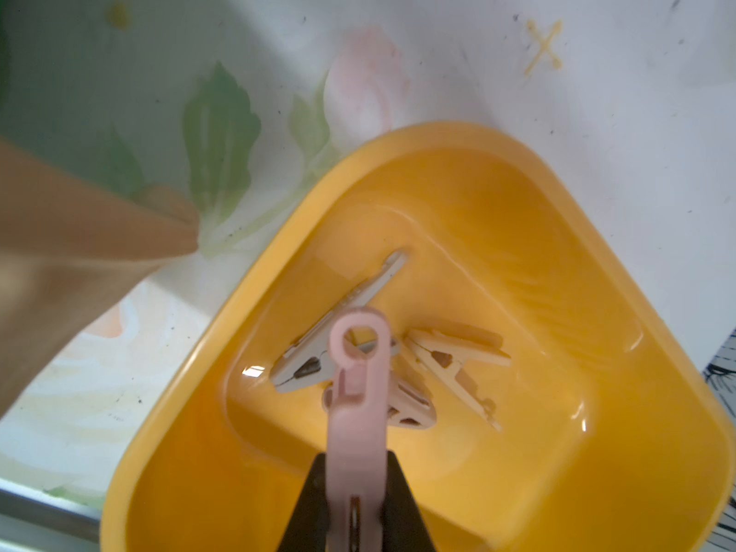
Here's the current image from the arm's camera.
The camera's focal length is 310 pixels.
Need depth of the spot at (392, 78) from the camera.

138 mm

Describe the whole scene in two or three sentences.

A dark gripper holds a pink plastic clothespin above a yellow-orange container with a few more clothespins at the bottom. The container rests on a light surface printed with flowers and green leaves. A tan, out-of-focus object comes in from the left side.

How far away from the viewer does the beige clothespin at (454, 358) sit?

158 mm

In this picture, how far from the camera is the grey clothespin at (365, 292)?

143 mm

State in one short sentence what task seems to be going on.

The gripper seems to be moving clothespins into or out of a container.

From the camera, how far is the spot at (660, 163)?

193 mm

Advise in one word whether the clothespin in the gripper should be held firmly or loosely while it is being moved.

Firmly

